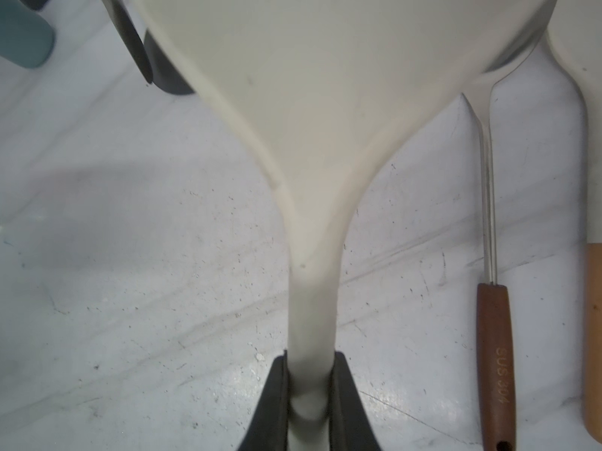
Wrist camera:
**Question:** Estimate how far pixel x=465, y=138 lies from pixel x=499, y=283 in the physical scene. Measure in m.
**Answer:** Close to 0.114 m.

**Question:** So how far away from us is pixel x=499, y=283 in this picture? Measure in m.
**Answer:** 0.193 m from the camera.

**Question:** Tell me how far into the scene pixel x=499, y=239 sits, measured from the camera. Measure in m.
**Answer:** Looks like 0.197 m.

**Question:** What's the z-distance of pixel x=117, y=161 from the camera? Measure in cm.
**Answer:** It's roughly 31.9 cm from the lens.

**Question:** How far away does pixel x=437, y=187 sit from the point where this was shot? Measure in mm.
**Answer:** Close to 213 mm.

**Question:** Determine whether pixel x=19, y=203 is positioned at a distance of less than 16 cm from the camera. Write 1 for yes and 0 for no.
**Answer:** 0

